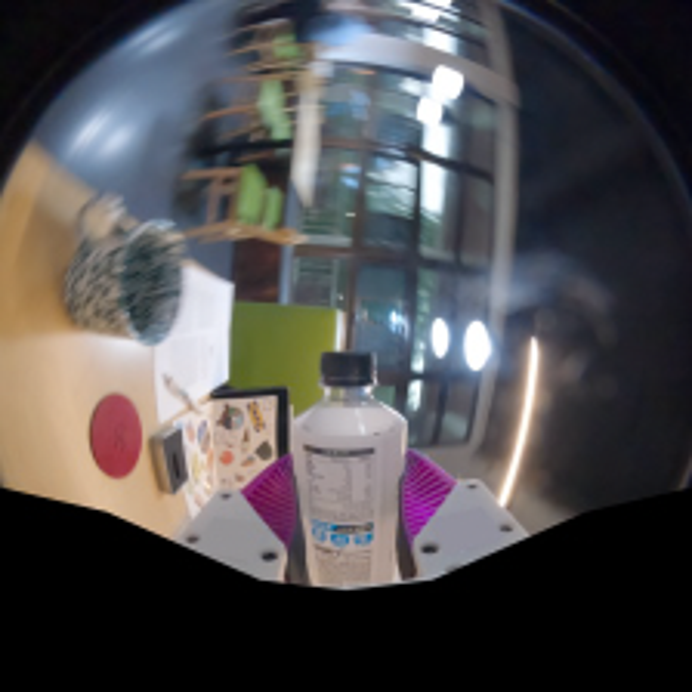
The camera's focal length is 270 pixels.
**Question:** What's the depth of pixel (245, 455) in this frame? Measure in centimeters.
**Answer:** 52 cm

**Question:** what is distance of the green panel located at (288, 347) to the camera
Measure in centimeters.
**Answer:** 111 cm

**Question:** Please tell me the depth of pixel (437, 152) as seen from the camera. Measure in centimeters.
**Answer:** 254 cm

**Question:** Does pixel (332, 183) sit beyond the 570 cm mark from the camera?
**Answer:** nope

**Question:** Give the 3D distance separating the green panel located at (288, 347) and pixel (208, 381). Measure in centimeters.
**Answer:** 65 cm

